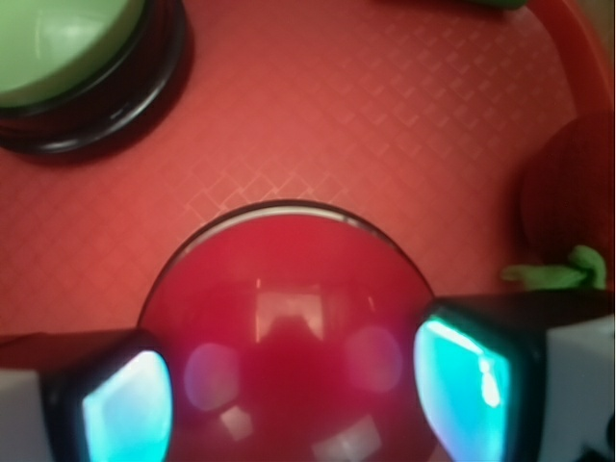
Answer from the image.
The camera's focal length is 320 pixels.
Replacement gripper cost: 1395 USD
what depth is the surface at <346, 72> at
About 11.4cm
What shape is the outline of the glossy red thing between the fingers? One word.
Round
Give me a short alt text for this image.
Gripper over a shiny red disc
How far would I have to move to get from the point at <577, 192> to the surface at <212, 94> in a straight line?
About 11.6cm
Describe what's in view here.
A glossy red round object with a thin dark and silvery rim sits between two gripper fingers with glowing cyan pads. It's on a red textured surface, with a green-topped round object with a black base at the upper left. A dark red rounded item with a bit of green is at the right edge.
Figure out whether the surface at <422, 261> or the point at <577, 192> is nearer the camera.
The point at <577, 192>
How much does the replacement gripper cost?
The replacement gripper costs 1395 USD.
